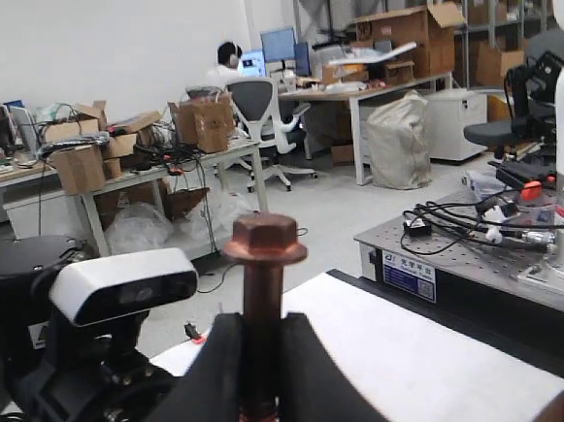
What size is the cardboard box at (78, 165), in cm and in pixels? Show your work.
True span ~ 21.9 cm
Opposite edges: (74, 148), (84, 192)
Span in pixels = sqrt((84 - 74)**2 + (192 - 148)**2) = 45 px
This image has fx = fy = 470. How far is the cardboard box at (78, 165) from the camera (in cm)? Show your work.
Distance = focal length * true span / span in pixels = 470 * 21.9 / 45 = 228.7 cm
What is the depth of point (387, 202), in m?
3.511
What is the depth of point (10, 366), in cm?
25.9
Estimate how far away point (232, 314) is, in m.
0.108
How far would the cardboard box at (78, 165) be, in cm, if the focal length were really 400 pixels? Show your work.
Distance = focal length * true span / span in pixels = 400 * 21.9 / 45 = 194.7 cm
